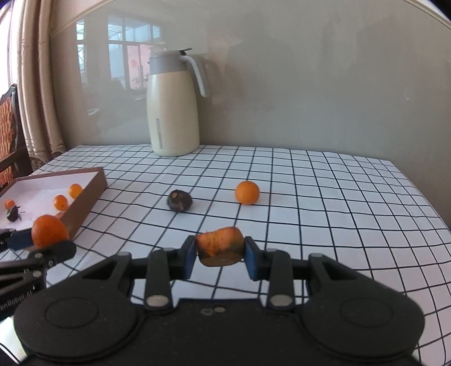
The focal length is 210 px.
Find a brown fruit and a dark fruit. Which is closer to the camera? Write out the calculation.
Brown fruit: pixel (221, 247), depth ~ 12.5 cm
Dark fruit: pixel (179, 201), depth ~ 31.6 cm
Comparison: 12.5 < 31.6
Answer: brown fruit
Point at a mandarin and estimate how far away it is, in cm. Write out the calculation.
Pixel: (246, 192)
Endpoints: (234, 192), (259, 192)
Span in pixels = 259 - 234 = 25 px
Real span ~ 3.9 cm
Depth = focal length * real span / span in pixels = 210 * 3.9 / 25 = 32.8 cm
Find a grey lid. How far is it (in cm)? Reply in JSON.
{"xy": [166, 61], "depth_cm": 41.2}
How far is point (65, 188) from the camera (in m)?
0.40
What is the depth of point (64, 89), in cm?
60.9
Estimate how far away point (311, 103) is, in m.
0.48
